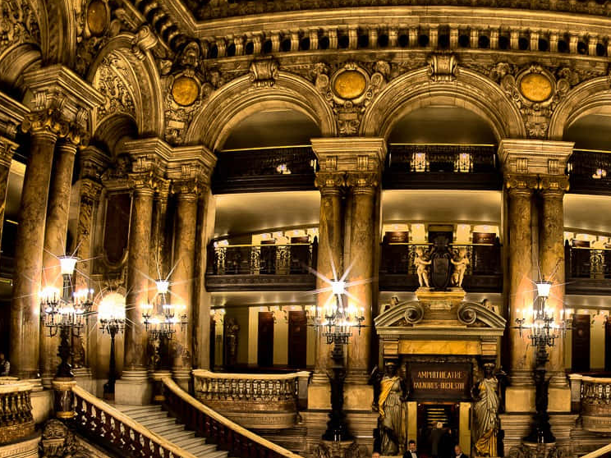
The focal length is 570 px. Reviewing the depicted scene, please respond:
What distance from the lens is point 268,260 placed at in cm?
1892

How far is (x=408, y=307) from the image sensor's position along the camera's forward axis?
44.4 ft

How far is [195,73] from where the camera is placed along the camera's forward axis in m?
18.5

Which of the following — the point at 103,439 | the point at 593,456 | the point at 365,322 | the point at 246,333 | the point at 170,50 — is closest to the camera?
the point at 593,456

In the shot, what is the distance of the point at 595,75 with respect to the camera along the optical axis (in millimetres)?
15739

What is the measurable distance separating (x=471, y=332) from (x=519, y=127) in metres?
6.35

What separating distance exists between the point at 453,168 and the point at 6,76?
10.9 metres

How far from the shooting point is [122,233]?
707 inches

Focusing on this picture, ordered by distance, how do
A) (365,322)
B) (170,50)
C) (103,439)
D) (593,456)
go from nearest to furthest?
(593,456) < (103,439) < (365,322) < (170,50)

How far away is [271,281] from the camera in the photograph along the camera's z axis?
17.7 meters

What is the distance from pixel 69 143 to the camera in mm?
15351

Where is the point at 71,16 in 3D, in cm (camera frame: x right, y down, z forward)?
(-466, -436, 1473)

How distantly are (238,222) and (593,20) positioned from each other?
13468 millimetres

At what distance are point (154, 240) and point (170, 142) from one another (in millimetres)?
2887

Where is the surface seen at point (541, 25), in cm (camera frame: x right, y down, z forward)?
(663, -563, 1585)

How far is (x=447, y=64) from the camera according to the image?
1641 cm

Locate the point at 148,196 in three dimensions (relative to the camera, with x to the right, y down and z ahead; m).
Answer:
(-4.10, -0.74, 17.97)

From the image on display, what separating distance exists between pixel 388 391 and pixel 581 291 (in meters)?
6.90

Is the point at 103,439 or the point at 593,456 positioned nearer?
the point at 593,456

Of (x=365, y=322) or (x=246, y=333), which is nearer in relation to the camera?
(x=365, y=322)

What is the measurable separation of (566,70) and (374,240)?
7304 mm

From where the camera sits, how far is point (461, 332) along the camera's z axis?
13069 millimetres
